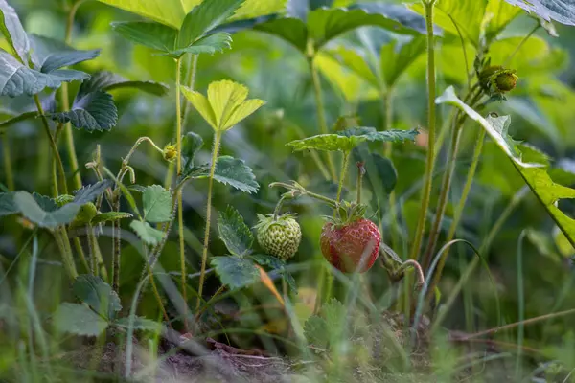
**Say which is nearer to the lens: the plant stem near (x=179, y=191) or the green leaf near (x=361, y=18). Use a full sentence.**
For the plant stem near (x=179, y=191) versus the green leaf near (x=361, y=18), closer to the camera is the plant stem.

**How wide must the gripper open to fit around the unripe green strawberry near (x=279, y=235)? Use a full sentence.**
The real width of the unripe green strawberry near (x=279, y=235) is roughly 0.7 inches.

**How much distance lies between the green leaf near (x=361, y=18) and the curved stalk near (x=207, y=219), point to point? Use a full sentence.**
The actual distance between the green leaf near (x=361, y=18) and the curved stalk near (x=207, y=219) is close to 5.7 inches.

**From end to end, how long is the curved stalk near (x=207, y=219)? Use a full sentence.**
The span of the curved stalk near (x=207, y=219) along its longest direction is 2.9 inches.

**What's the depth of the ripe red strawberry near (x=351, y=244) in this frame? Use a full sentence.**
The ripe red strawberry near (x=351, y=244) sits 14.6 inches from the camera.

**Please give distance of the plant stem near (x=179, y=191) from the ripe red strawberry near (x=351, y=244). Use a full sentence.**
In the real scene, the plant stem near (x=179, y=191) and the ripe red strawberry near (x=351, y=244) are separated by 2.9 inches, point to point.

